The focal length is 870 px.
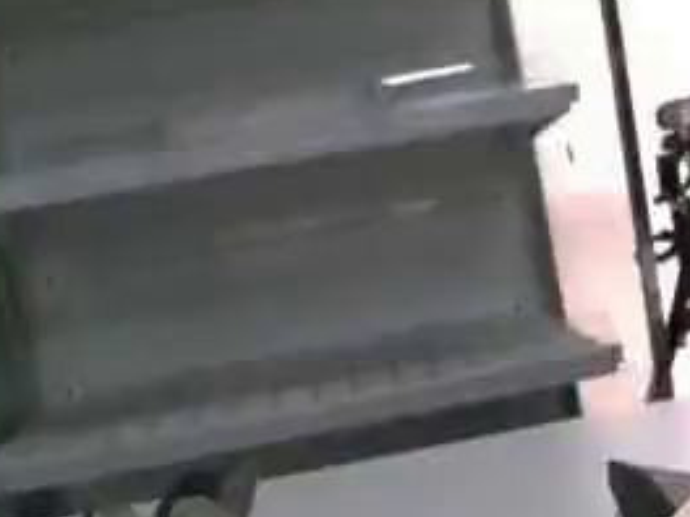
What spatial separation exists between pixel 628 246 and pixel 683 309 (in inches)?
7.98

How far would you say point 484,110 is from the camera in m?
1.128

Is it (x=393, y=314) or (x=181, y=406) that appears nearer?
(x=181, y=406)

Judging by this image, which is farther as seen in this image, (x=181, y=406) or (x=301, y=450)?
(x=301, y=450)

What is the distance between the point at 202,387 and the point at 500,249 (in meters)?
0.556

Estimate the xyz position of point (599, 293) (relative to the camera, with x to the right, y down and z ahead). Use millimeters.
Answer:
(470, 65, 1566)

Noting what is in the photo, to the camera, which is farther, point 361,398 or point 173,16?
point 173,16

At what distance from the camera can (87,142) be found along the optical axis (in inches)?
58.32

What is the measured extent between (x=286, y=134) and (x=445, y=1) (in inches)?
21.43

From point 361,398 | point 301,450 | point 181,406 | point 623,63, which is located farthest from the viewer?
point 301,450

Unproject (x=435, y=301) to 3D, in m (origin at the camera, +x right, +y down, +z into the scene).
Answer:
(0.158, 0.075, 1.493)

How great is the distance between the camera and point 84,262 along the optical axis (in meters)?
1.464

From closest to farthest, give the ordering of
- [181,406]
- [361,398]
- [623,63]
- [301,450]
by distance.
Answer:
[623,63] → [361,398] → [181,406] → [301,450]

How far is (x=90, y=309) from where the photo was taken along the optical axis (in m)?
1.466

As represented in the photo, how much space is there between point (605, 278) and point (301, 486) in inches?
41.99

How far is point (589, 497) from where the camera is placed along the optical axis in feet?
1.689

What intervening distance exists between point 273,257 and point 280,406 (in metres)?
0.365

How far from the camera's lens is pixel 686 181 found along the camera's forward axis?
1353 mm

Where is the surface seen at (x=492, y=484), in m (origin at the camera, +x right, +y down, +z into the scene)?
(0.098, 0.150, 0.566)

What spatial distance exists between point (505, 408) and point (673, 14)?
2.883ft

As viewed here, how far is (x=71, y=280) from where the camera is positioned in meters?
1.464

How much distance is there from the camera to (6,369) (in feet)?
4.641

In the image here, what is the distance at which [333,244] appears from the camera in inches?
58.29
